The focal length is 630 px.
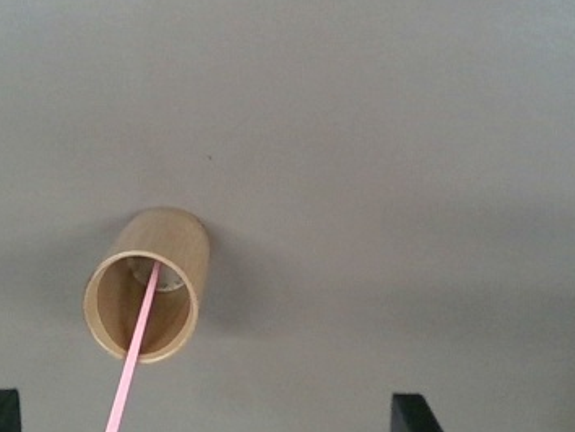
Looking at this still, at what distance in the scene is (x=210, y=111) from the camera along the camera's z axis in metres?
0.523

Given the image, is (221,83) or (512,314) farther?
(512,314)

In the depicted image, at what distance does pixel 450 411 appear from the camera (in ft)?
1.980

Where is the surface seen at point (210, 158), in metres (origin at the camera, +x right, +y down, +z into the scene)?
(-0.066, -0.050, 0.534)

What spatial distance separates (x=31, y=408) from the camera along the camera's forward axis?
1.942 feet

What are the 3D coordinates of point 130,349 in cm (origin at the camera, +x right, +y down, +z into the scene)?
(-10.7, 9.1, 42.8)

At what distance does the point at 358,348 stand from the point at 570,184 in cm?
23.5

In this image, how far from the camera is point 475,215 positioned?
55.4 centimetres

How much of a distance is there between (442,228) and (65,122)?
13.27 inches

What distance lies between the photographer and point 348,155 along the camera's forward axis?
0.537 metres

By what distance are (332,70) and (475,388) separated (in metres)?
0.321

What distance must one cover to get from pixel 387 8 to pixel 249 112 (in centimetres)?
14.1

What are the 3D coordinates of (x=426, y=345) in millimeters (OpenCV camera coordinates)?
(125, 116, 585)

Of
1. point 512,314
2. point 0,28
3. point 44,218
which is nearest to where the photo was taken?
point 0,28

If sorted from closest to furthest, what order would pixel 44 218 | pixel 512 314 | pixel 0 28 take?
1. pixel 0 28
2. pixel 44 218
3. pixel 512 314

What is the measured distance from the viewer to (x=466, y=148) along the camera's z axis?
1.768 ft

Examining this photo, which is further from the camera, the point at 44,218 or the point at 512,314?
the point at 512,314

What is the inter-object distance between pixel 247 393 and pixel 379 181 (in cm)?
23.2

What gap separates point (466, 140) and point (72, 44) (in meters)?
0.341

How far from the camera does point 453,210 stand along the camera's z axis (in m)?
0.553

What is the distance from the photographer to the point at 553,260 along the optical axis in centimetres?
56.8

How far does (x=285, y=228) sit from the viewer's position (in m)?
0.552
